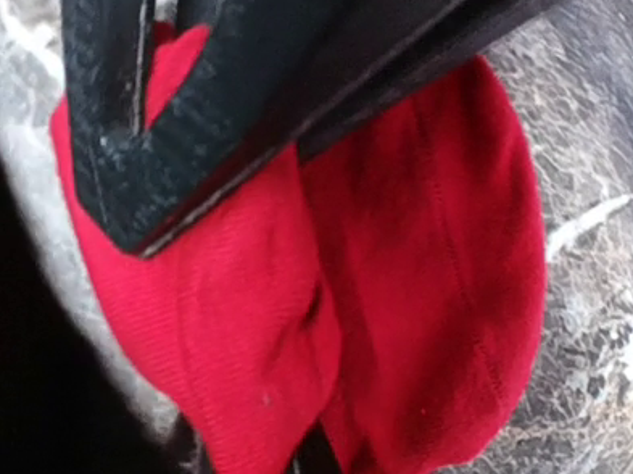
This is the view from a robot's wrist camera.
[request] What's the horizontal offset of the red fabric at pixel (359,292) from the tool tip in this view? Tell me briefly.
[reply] 0.020 meters to the right or so.
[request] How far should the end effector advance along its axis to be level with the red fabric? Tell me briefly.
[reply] 0.025 meters more.
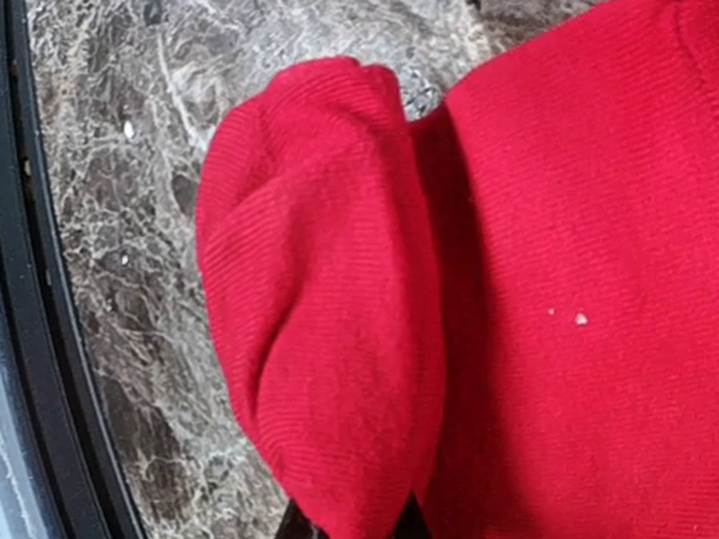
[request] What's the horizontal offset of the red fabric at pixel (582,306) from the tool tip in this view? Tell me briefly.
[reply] 0.025 meters to the right or so.
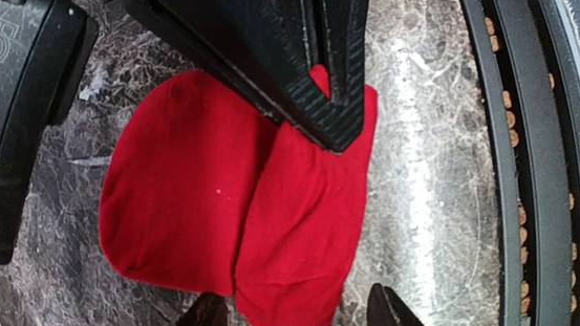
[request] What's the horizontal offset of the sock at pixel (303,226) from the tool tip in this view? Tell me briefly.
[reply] 0.002 meters to the right or so.
